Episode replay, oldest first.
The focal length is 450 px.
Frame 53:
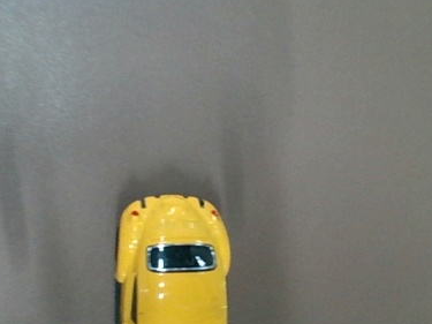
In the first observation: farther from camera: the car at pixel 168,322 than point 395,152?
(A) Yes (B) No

(B) No

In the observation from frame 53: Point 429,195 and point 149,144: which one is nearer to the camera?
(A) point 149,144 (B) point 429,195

(A) point 149,144

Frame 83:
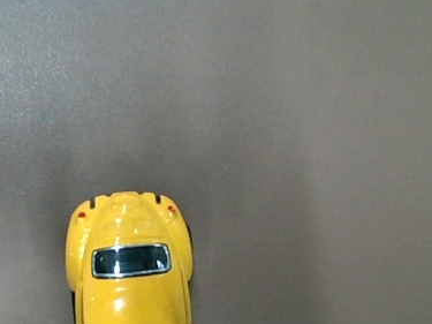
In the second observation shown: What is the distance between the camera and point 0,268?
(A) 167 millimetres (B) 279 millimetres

(A) 167 millimetres

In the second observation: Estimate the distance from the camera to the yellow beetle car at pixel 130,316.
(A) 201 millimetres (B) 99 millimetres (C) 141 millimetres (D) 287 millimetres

(C) 141 millimetres

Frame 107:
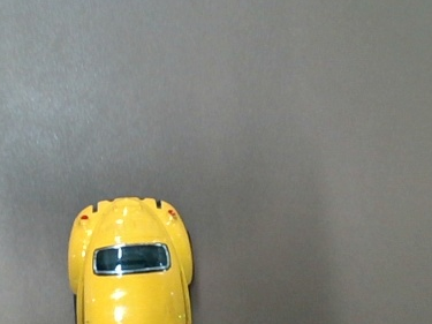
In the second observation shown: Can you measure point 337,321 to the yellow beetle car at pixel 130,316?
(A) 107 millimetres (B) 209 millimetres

(A) 107 millimetres

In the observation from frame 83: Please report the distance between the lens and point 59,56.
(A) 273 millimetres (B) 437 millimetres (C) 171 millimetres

(C) 171 millimetres

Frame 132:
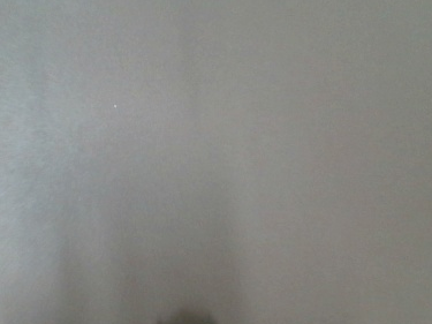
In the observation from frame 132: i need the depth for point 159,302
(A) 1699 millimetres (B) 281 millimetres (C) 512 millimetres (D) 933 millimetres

(B) 281 millimetres

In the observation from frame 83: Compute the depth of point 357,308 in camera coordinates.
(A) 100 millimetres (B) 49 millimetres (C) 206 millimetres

(C) 206 millimetres

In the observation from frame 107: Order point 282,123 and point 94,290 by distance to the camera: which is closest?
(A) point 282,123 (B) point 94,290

(B) point 94,290

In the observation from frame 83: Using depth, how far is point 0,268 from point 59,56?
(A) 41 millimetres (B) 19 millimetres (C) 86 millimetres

(C) 86 millimetres

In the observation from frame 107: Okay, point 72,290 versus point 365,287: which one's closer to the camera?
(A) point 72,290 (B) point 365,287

(A) point 72,290

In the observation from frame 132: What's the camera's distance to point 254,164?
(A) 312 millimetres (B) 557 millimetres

(A) 312 millimetres

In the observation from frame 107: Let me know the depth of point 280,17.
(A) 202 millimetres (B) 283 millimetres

(A) 202 millimetres

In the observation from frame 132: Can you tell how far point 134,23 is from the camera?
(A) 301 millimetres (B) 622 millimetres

(A) 301 millimetres

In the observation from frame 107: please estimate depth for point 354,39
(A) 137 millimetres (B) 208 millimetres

(B) 208 millimetres

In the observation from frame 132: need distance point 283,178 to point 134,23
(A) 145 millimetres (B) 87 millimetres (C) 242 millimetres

(A) 145 millimetres

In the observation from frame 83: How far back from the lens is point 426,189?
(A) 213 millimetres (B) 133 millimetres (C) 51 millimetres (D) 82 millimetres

(A) 213 millimetres

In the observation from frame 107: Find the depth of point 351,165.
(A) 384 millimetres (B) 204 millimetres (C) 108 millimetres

(B) 204 millimetres

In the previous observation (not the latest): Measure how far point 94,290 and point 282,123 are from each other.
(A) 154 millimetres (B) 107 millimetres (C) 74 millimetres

(B) 107 millimetres

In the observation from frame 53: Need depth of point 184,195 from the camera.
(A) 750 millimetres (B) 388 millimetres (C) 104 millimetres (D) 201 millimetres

(D) 201 millimetres

